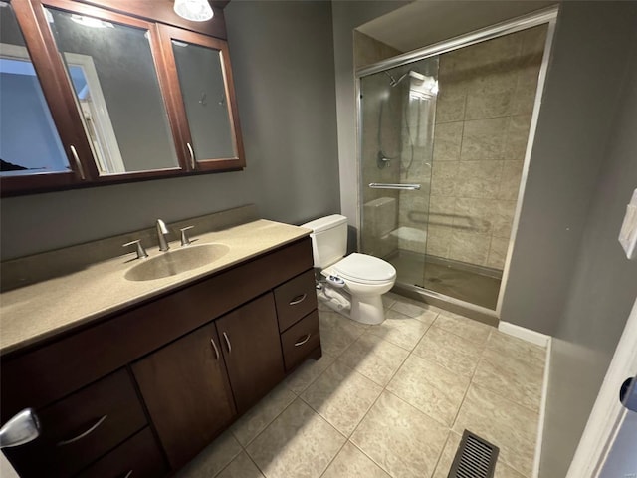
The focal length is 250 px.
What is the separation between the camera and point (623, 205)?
687 millimetres

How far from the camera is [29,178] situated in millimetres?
887

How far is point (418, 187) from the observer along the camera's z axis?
81.7 inches

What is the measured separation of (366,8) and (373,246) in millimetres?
1876

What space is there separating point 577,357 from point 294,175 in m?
1.72

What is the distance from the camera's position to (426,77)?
6.47 ft

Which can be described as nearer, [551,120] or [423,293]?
[551,120]

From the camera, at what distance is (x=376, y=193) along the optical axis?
2369 millimetres

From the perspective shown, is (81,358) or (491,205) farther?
(491,205)

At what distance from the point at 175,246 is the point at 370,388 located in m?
1.29

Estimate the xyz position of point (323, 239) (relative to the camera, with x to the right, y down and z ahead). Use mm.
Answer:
(41, 4, 1854)

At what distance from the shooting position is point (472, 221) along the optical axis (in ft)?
8.09

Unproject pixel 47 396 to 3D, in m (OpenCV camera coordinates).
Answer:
(-0.73, 0.42, 0.66)

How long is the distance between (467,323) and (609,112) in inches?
55.2

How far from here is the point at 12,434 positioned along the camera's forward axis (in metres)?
0.40

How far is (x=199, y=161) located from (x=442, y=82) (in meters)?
2.32

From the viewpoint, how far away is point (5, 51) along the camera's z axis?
83 centimetres

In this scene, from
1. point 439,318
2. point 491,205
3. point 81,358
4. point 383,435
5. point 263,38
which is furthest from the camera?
point 491,205

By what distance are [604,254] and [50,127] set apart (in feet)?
6.31

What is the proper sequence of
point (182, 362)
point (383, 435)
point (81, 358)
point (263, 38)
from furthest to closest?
point (263, 38) > point (383, 435) > point (182, 362) > point (81, 358)

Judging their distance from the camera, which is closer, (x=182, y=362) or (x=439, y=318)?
(x=182, y=362)

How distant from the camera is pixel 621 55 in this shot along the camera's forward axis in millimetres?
1066

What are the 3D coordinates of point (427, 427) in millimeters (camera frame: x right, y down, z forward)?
(512, 886, 1160)
